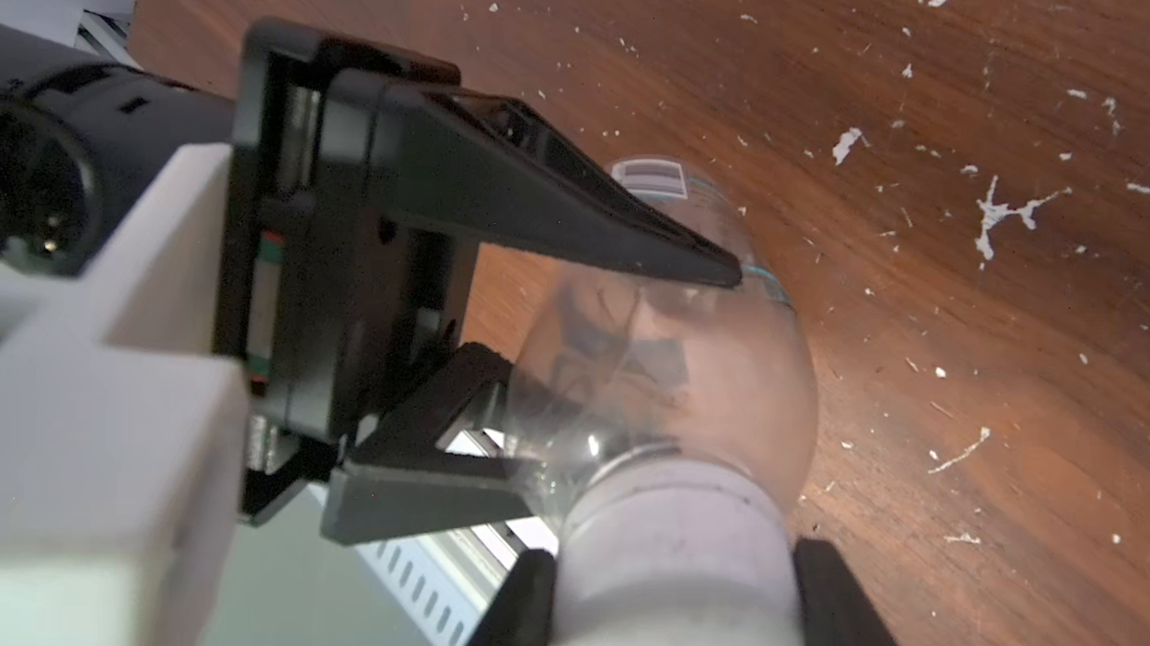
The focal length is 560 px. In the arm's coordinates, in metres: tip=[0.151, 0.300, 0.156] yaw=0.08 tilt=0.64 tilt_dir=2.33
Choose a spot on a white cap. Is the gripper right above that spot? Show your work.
White cap: at (676, 604)
Going straight down, the gripper lands at: (654, 576)
Gap right in the image: about 0.011 m
Gap up in the image: about 0.007 m, after correcting for the viewing angle (in raw pixels, the point is below the landing spot)
Image right, in the arm's axes = (cos(yaw), sin(yaw)) = (cos(0.08), sin(0.08)) = (0.997, 0.080)
Image up, in the arm's axes = (-sin(yaw), cos(yaw)) = (-0.080, 0.997)
Move = gap right * image right + gap up * image up = 0.011 * (0.997, 0.080) + 0.007 * (-0.080, 0.997) = (0.010, 0.008) m
New position = tip + move = (0.151, 0.300) + (0.010, 0.008) = (0.161, 0.308) m
Length of the move = sqrt(0.010^2 + 0.008^2) = 0.013 m
Lined up (within 0.02 m)? 0.013 < 0.02, so yes
